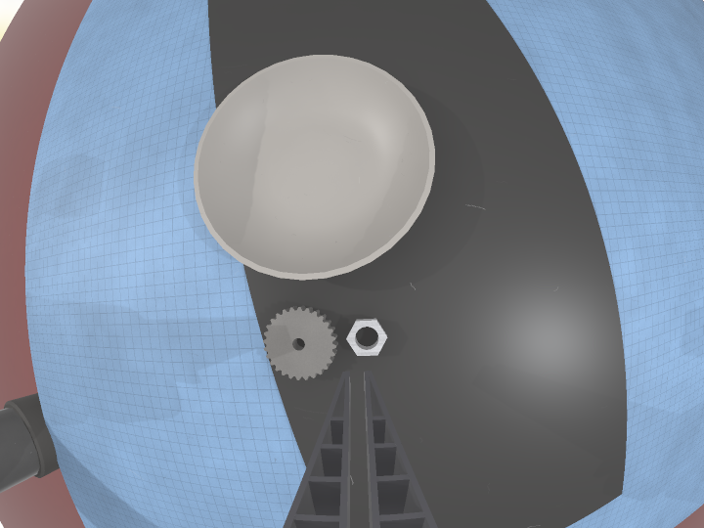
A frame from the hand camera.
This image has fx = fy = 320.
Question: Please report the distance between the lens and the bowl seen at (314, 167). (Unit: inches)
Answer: That's 7.2 in.

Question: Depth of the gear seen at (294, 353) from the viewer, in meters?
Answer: Roughly 0.170 m from the viewpoint.

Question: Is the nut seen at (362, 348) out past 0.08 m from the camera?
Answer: yes

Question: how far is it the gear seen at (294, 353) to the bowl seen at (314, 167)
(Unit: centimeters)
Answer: Just about 10.7 cm.

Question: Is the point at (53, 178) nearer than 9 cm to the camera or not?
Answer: no

